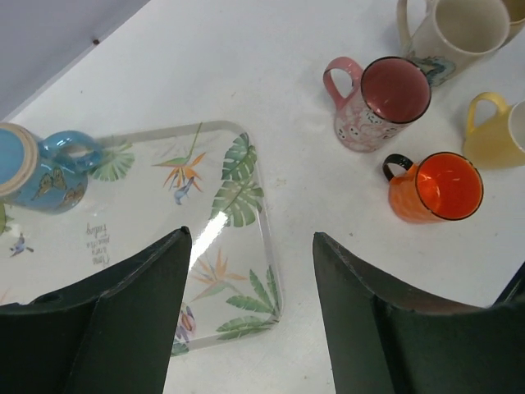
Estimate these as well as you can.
> Along the camera's left-right direction, which way would the yellow mug @ [495, 144] have to move to get farther from the blue mug @ [44, 180]: right or left?
right
> If the wrist rolled 180 degrees so the camera is upside down, would the black handle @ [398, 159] show up to the left or right of the yellow mug @ [495, 144]?
right
> The arm nudges the black handle directly toward the blue mug @ [44, 180]. In which image direction does the black handle move, right or left?
left
